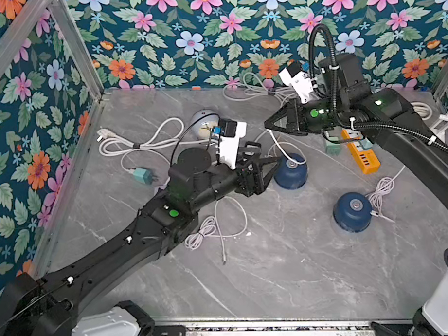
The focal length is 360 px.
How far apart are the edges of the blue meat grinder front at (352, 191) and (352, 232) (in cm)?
9.5
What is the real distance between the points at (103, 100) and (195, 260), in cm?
67.8
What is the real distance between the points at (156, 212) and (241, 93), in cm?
68.2
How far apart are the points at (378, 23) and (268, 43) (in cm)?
33.4
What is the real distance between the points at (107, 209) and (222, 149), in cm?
47.5
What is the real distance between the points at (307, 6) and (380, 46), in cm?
29.0
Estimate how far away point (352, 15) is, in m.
1.05
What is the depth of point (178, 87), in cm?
125.7
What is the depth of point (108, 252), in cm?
50.2
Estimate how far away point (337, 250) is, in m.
0.89
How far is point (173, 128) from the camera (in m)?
1.12
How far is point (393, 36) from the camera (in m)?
1.10
